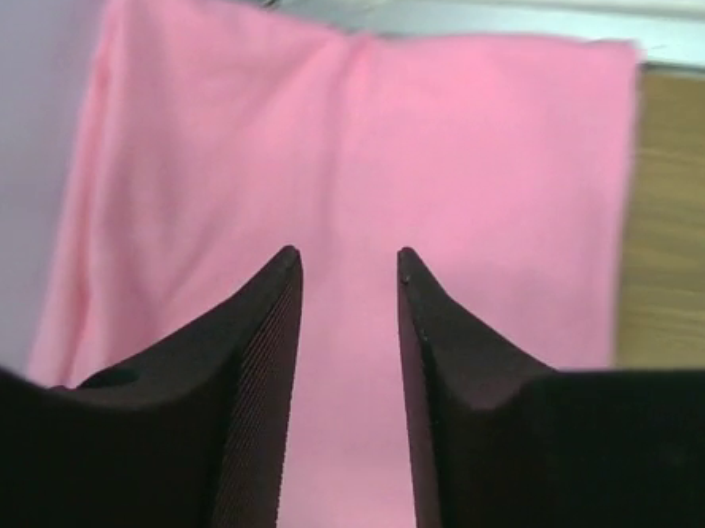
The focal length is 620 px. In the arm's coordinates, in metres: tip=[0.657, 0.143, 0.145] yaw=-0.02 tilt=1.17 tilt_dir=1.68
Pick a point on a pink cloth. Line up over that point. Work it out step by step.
Pink cloth: at (246, 132)
Going straight down, the gripper lands at: (437, 302)
Error right in the picture ≈ -0.076 m
Error up in the picture ≈ 0.072 m
Picture right, in the arm's axes = (cos(yaw), sin(yaw)) = (cos(-0.02), sin(-0.02)) = (1.000, -0.020)
Picture up, in the arm's axes = (-sin(yaw), cos(yaw)) = (0.020, 1.000)
Move = error right × picture right + error up × picture up = -0.076 × (1.000, -0.020) + 0.072 × (0.020, 1.000) = (-0.075, 0.074) m
Target = tip + move = (0.657, 0.143) + (-0.075, 0.074) = (0.582, 0.217) m
Distance to move = √((-0.075)² + 0.074²) = 0.105 m
Already lined up (within 0.02 m)? 0.105 ≥ 0.02, so no
